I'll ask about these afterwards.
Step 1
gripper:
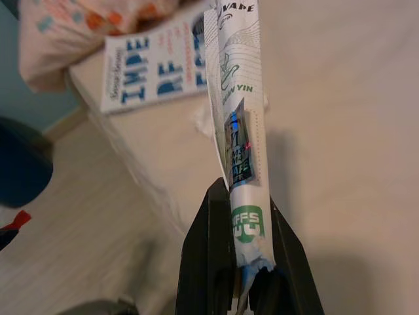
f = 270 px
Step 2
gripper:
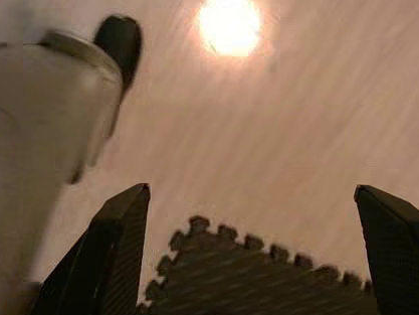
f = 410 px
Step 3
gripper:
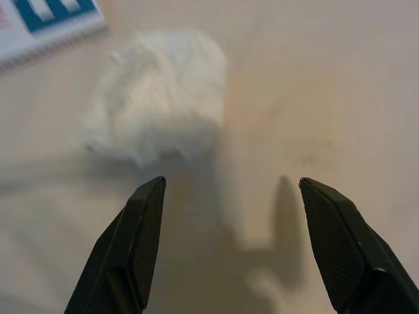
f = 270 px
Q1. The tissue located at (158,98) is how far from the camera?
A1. 0.13m.

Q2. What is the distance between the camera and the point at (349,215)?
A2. 0.08m.

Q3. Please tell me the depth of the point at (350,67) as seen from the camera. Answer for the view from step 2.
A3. 0.64m.

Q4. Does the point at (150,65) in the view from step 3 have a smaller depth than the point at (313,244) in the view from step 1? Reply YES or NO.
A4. YES.

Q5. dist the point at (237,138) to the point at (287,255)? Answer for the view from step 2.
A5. 0.22m.

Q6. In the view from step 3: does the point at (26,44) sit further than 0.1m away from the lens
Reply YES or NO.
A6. YES.

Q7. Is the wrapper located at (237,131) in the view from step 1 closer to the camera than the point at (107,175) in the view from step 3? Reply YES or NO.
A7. YES.

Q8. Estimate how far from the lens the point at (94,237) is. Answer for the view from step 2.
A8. 0.08m.

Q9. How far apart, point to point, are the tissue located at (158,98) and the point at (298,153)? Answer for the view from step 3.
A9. 0.07m.

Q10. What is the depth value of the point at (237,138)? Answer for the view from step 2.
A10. 0.64m.

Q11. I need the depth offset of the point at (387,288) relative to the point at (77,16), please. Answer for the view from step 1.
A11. -0.33m.

